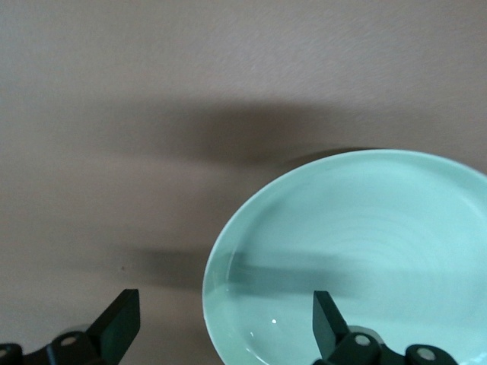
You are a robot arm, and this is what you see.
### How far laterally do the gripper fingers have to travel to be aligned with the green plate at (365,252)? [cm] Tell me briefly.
Roughly 8.2cm to the right.

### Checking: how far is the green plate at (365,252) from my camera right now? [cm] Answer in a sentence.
Its depth is about 17.5cm.

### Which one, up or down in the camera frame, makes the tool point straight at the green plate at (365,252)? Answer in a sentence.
Go up to aim at the green plate at (365,252).

